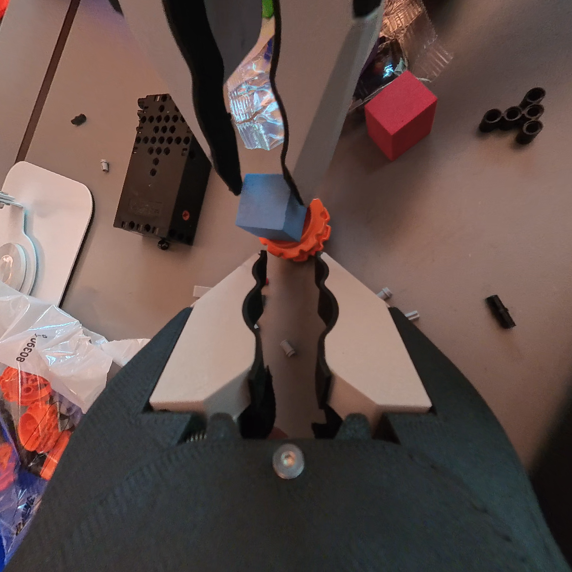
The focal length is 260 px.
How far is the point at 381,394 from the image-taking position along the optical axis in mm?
65

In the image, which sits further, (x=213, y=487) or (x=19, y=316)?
(x=19, y=316)

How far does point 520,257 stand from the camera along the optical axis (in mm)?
122

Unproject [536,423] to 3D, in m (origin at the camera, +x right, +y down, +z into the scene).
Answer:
(0.114, 0.062, 0.115)

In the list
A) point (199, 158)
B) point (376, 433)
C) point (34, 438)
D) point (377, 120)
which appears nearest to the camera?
point (376, 433)

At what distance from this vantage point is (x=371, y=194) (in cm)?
15.1

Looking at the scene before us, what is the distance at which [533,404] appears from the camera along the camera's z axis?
0.116 metres

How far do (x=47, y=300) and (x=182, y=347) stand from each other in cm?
26.4

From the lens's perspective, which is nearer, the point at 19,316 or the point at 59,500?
the point at 59,500

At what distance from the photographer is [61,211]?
0.260 meters

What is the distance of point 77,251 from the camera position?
0.245m

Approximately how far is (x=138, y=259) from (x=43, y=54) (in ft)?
1.021

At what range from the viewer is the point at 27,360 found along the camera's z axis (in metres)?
0.200

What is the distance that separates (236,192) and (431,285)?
4.41 inches

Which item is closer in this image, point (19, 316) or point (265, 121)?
point (265, 121)

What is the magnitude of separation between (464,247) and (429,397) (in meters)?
0.101

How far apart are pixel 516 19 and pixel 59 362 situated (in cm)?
34.8

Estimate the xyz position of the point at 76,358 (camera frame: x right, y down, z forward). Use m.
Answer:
(-0.152, 0.052, 0.193)

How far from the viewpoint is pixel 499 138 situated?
0.422ft

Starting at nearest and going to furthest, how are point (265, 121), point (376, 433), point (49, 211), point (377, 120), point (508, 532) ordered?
point (508, 532)
point (376, 433)
point (377, 120)
point (265, 121)
point (49, 211)

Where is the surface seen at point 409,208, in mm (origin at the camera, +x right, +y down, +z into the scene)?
(70, -44, 142)

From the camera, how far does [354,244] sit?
0.153m

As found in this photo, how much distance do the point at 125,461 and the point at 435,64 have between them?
218 millimetres
